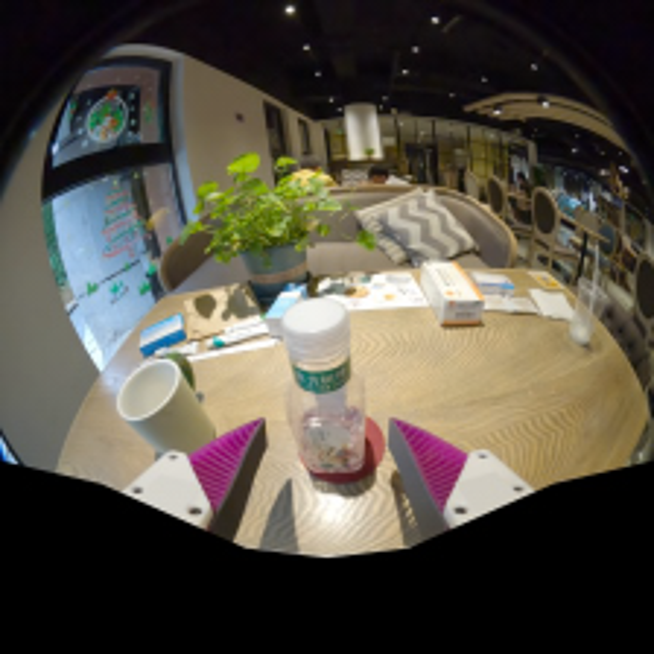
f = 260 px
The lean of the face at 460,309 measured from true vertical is 1 degree.
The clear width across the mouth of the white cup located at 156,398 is 7.8 cm.
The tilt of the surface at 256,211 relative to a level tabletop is 66 degrees.
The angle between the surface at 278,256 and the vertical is 5 degrees.
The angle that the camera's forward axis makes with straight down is 54 degrees.
